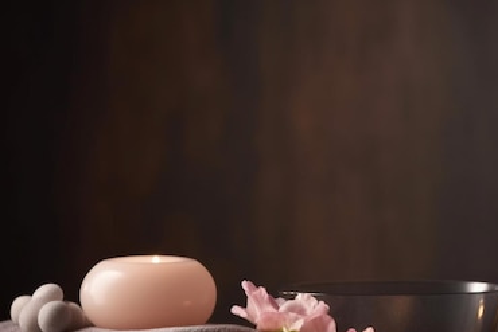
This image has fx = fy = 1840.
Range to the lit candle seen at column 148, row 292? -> 1.37 metres.
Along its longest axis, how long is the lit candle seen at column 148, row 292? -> 0.10 metres.
